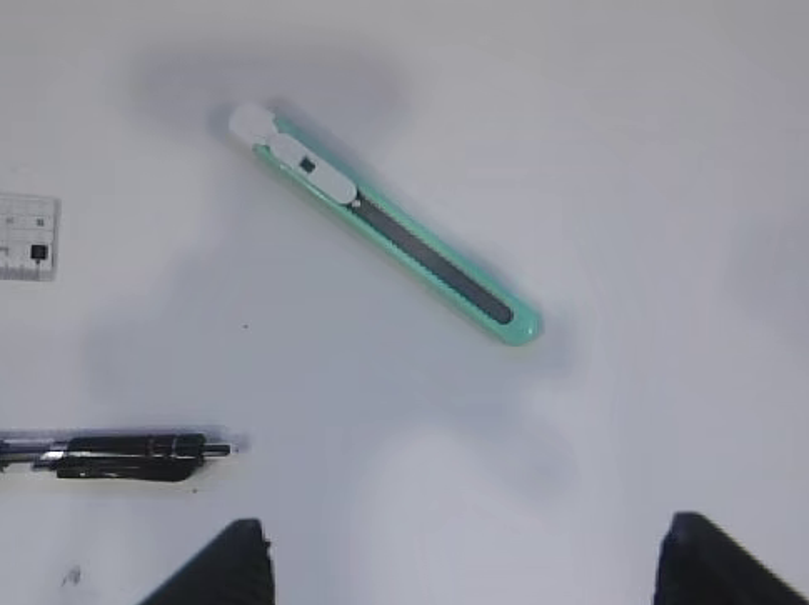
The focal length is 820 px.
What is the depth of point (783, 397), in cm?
29.3
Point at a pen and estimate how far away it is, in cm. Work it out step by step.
Location: (137, 457)
Edges: (82, 435), (82, 477)
Apparent span = 477 - 435 = 42 px
Actual span ~ 1.4 cm
Depth = focal length * actual span / apparent span = 820 * 1.4 / 42 = 27.3 cm
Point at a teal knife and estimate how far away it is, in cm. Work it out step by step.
Location: (274, 140)
Edges: (234, 110), (535, 337)
Apparent span = sqrt((535 - 234)**2 + (337 - 110)**2) = 377 px
Actual span ~ 12.9 cm
Depth = focal length * actual span / apparent span = 820 * 12.9 / 377 = 28.1 cm
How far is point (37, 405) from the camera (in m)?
0.28
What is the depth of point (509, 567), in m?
0.29
